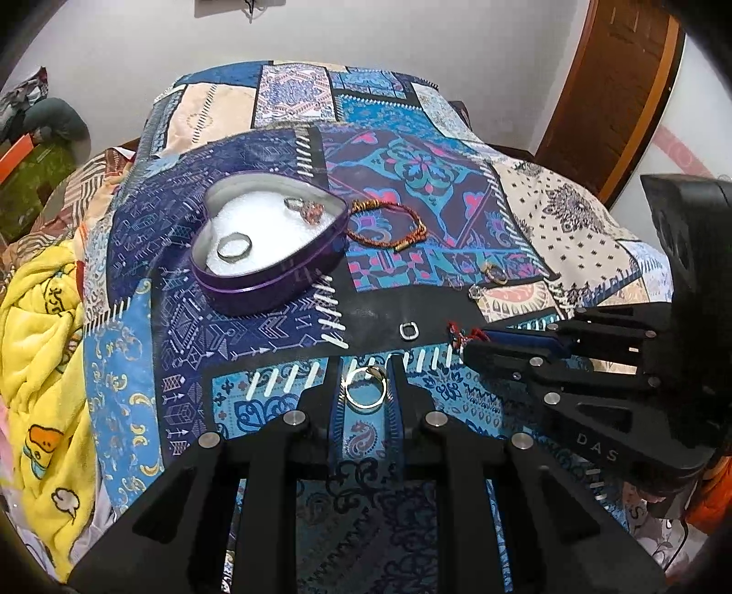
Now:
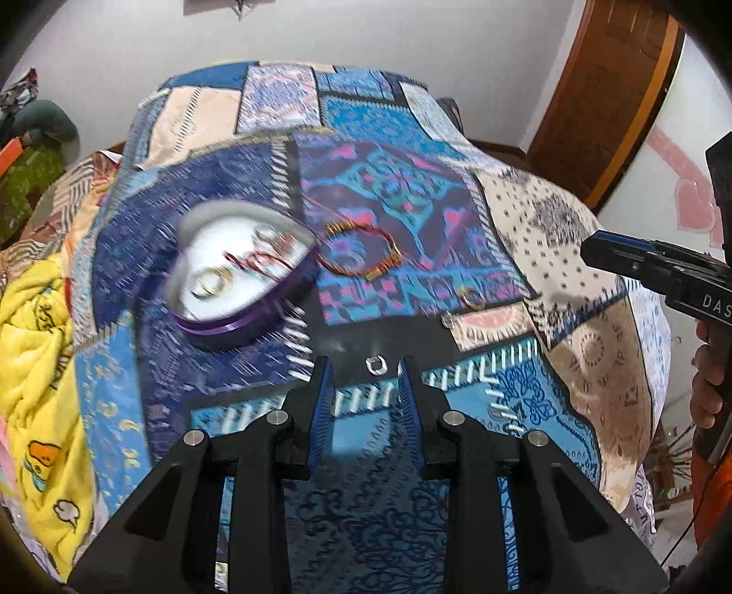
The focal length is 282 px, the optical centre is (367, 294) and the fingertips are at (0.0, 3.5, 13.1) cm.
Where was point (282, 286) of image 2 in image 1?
[312, 250]
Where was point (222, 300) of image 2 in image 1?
[250, 262]
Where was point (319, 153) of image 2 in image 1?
[340, 138]
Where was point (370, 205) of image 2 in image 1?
[393, 185]
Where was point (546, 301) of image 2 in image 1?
[564, 281]
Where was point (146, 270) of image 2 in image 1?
[168, 239]
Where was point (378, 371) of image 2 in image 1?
[410, 337]
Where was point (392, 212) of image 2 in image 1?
[415, 193]
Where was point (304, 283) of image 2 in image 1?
[333, 253]
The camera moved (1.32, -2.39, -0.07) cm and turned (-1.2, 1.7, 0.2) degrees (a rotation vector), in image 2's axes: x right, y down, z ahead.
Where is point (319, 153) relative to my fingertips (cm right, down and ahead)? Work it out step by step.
Same point in image 1: (340, 138)
Lens distortion: too large to triangulate
Estimated depth ≈ 24.8 cm
Right of the camera ≈ -4.7 cm
Down from the camera ≈ -13.8 cm
From the fingertips = (right, down, depth) - fingertips = (-4.7, -13.8, 24.8) - (0.0, 3.5, 13.1) = (-4.7, -17.3, 11.7) cm
Between the fingers? no
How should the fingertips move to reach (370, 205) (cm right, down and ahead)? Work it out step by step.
Same point in image 1: (393, 185)
Lens distortion: too large to triangulate
Estimated depth ≈ 23.3 cm
Right of the camera ≈ 0.3 cm
Down from the camera ≈ -7.6 cm
From the fingertips = (right, down, depth) - fingertips = (0.3, -7.6, 23.3) - (0.0, 3.5, 13.1) = (0.3, -11.1, 10.2) cm
Between the fingers? no
